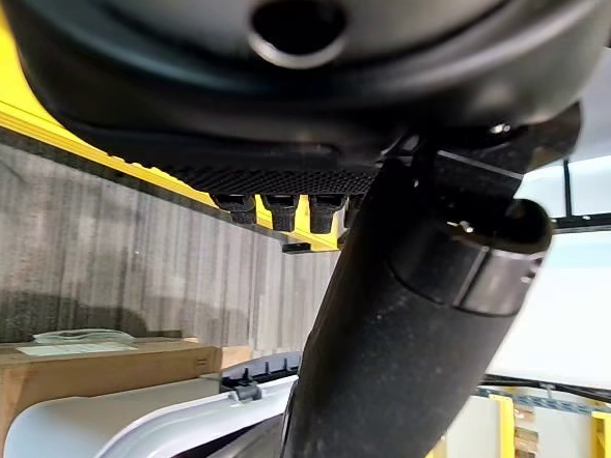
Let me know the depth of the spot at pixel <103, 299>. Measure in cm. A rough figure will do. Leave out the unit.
58

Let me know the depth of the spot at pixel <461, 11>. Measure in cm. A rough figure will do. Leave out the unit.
4

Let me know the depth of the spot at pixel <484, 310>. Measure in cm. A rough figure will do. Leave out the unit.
6

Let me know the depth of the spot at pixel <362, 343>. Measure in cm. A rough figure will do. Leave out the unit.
7

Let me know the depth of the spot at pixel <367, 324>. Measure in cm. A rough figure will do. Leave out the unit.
7

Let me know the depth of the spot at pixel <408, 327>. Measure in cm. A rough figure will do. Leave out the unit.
7

